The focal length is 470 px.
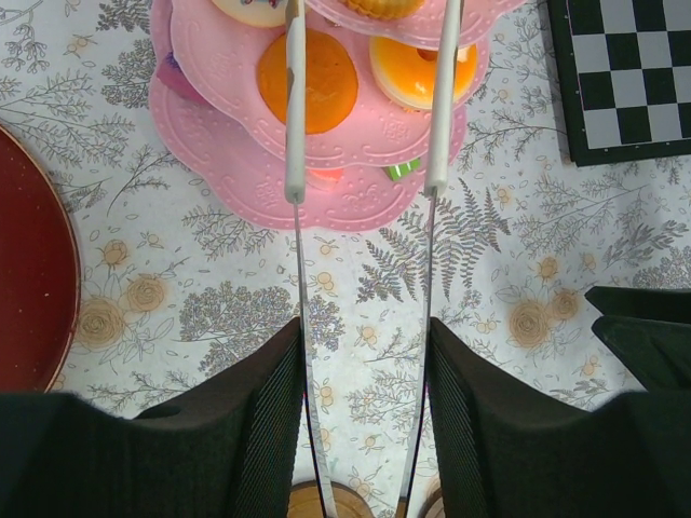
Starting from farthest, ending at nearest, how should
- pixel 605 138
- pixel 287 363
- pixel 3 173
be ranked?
pixel 605 138
pixel 3 173
pixel 287 363

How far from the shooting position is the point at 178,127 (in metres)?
0.36

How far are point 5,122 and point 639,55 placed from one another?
1.805ft

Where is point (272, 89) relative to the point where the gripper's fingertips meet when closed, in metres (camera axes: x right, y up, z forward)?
(-0.050, 0.122, 0.132)

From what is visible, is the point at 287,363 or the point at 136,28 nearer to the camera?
the point at 287,363

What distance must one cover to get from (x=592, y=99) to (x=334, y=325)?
31.6 centimetres

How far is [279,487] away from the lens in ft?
0.31

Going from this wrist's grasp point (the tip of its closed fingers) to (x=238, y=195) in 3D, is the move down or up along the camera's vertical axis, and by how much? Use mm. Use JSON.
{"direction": "up", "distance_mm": 70}

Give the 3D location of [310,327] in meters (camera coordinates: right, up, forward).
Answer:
(-0.029, -0.058, 0.392)

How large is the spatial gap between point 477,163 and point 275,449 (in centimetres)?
37.5

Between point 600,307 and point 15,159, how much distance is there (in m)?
0.47

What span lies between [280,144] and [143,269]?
17.0cm

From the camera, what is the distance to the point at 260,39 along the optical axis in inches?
11.15

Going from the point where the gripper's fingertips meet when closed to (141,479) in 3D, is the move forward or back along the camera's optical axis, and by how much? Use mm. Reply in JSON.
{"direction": "back", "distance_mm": 101}

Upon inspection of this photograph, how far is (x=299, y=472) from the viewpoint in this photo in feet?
1.27

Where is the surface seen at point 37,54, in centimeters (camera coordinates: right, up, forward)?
(-23.5, 15.7, 36.9)

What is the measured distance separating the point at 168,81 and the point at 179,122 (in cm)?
3.0

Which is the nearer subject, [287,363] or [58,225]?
[287,363]

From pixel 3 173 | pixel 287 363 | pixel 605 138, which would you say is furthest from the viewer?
pixel 605 138

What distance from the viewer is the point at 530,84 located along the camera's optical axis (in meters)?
0.43

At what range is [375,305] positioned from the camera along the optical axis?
1.316 feet

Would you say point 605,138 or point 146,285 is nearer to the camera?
point 146,285

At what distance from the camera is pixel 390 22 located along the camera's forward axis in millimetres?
186

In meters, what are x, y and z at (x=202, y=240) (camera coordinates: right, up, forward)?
(-0.114, 0.015, 0.382)

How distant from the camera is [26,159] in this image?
355 mm

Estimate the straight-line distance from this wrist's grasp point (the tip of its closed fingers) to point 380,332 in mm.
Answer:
257

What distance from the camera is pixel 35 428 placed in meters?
0.03
